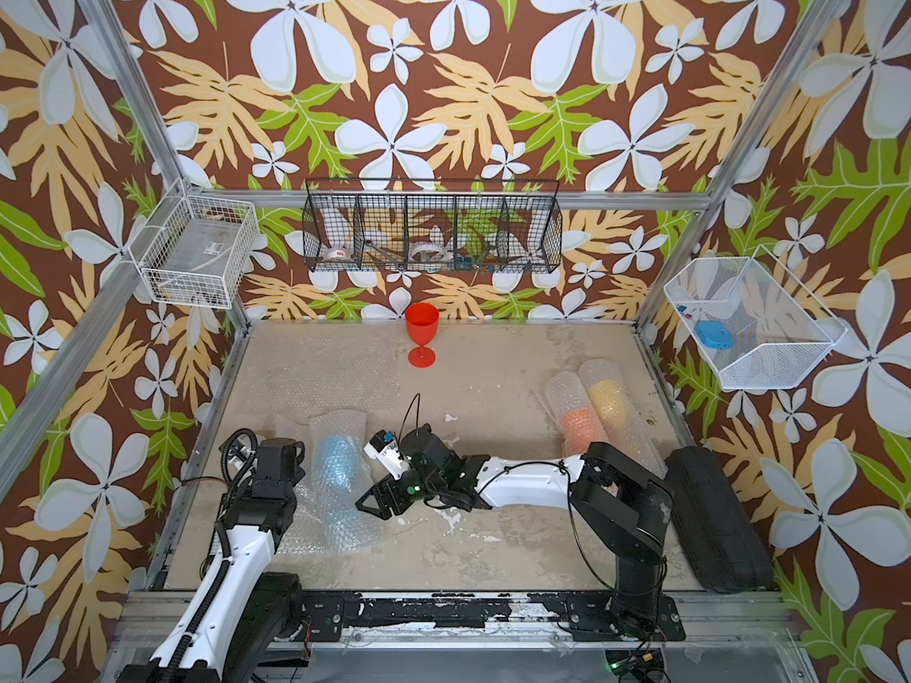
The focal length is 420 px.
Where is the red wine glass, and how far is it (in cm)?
(422, 318), 101.5 cm
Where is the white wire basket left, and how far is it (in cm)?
(191, 250), 87.4 cm
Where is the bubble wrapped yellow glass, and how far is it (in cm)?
(622, 426), 91.7 cm
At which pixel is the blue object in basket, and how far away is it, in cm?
(717, 335), 83.7 cm
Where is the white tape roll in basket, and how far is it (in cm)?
(421, 252), 97.9 cm
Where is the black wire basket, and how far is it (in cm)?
(370, 224), 99.5 cm
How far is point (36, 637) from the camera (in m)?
0.59
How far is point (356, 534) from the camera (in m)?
0.79
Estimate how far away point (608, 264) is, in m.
1.12
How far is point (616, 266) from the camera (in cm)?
112.4
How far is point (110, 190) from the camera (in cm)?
73.7
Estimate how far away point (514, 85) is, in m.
0.79
